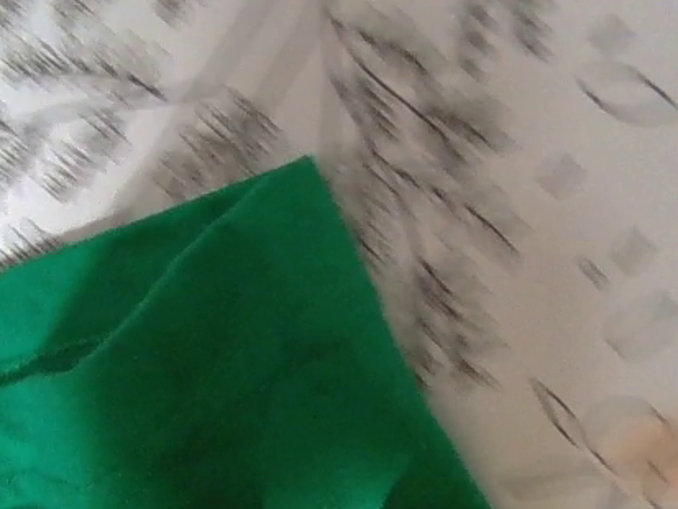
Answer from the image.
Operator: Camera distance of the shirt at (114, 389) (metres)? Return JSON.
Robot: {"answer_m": 0.091}
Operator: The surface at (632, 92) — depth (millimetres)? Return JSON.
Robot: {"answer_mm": 77}
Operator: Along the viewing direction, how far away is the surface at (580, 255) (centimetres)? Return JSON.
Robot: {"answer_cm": 8.0}
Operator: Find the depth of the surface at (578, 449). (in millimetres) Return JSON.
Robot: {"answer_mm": 83}
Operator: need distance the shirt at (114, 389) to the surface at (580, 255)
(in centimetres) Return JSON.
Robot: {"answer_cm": 6.6}
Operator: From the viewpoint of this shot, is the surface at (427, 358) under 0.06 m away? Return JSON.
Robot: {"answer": false}
